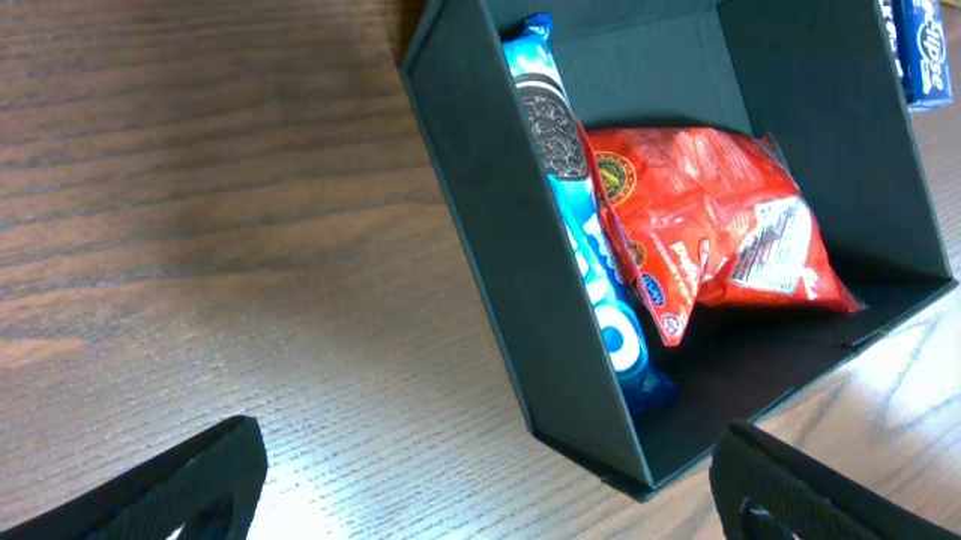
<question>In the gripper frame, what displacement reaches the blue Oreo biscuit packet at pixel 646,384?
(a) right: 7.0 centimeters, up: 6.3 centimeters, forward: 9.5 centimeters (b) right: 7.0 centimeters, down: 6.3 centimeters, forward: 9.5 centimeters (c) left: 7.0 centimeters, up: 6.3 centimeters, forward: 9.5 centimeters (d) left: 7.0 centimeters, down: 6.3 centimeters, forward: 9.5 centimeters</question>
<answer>b</answer>
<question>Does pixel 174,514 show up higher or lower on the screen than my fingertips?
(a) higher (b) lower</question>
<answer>b</answer>
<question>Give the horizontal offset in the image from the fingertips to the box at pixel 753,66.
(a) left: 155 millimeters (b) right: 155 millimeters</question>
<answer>b</answer>
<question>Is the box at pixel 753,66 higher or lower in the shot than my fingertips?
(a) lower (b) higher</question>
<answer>b</answer>
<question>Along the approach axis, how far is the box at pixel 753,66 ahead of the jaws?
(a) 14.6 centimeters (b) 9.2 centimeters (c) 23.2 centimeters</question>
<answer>c</answer>
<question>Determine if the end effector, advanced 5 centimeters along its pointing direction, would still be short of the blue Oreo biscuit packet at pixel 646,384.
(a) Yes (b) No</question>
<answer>a</answer>
